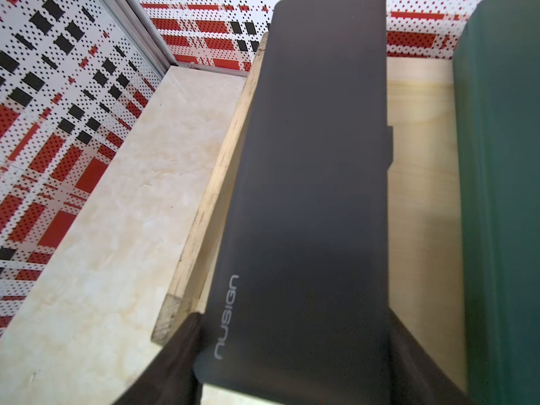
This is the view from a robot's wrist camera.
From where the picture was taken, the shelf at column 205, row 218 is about 13.2 cm away.
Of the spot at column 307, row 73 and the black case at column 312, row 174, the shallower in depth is the black case at column 312, row 174.
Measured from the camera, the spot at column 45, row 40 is 39.6 cm away.
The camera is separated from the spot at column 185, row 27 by 46.6 cm.
